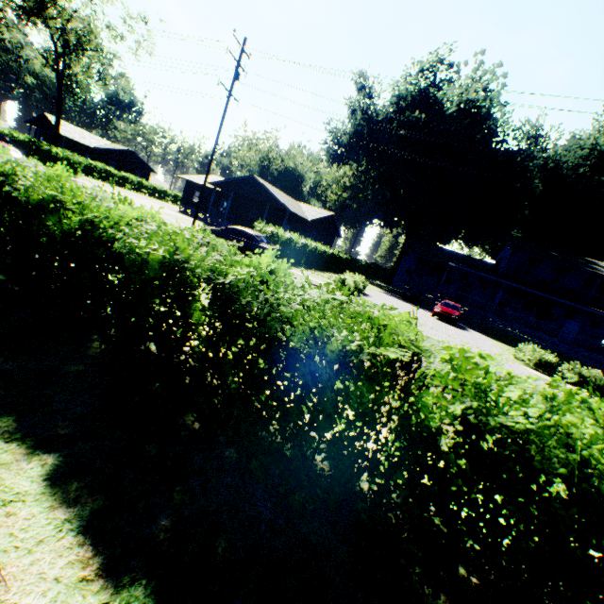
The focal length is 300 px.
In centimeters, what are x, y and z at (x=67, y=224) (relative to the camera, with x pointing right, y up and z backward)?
(-287, 95, -369)

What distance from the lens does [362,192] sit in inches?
2800

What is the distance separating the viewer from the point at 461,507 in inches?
83.4

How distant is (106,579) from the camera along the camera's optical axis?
5.67ft

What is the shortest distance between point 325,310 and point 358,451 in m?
1.16

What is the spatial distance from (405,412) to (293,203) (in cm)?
3675

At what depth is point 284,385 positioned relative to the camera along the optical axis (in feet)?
8.09

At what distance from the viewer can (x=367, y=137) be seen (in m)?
51.3

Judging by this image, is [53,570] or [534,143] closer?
[53,570]

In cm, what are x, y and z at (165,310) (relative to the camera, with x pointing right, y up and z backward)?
(-140, -9, -311)

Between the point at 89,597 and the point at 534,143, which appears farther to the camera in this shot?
the point at 534,143

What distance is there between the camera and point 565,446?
2.27 metres

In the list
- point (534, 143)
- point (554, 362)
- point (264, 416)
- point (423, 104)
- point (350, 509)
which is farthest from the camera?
point (534, 143)

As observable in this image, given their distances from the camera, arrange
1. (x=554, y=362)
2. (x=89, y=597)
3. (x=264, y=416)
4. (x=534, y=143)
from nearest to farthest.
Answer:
(x=89, y=597) < (x=264, y=416) < (x=554, y=362) < (x=534, y=143)

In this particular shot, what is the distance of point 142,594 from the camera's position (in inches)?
67.9

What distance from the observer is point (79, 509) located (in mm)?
2029

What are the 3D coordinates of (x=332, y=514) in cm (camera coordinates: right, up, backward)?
(27, -191, -271)

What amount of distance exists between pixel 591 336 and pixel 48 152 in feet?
194

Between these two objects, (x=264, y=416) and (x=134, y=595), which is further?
(x=264, y=416)

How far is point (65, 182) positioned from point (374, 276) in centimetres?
6341

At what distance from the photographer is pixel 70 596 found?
5.29ft

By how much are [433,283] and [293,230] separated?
17.4 m

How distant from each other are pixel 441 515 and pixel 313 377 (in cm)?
122
